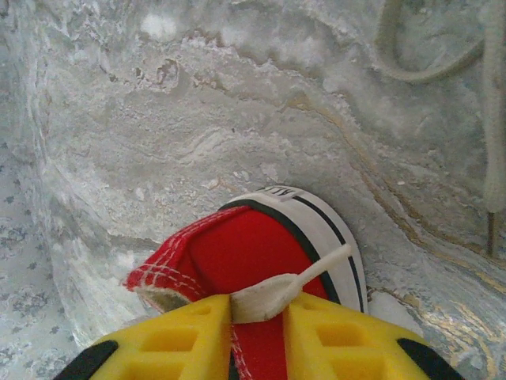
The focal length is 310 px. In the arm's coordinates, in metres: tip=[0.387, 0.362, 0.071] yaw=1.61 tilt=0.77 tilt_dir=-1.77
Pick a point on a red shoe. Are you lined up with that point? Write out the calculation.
Red shoe: pixel (274, 229)
Where the gripper would land if it went straight down: (257, 307)
Offset right in the image ≈ -0.006 m, ignoring height (the point only appears right of the landing spot because of the viewpoint)
Offset up in the image ≈ 0.019 m
Image right, in the arm's axes = (cos(yaw), sin(yaw)) = (cos(1.61), sin(1.61)) = (-0.039, 0.999)
Image up, in the arm's axes = (-sin(yaw), cos(yaw)) = (-0.999, -0.039)
Move = offset right · image right + offset up · image up = -0.006 · (-0.039, 0.999) + 0.019 · (-0.999, -0.039) = (-0.019, -0.007) m
Goal = tip + move = (0.387, 0.362) + (-0.019, -0.007) = (0.368, 0.355) m
Length of the move = √((-0.019)² + (-0.007)²) = 0.02025 m
Lined up (within 0.02 m)? 0.02025 ≥ 0.02, so no
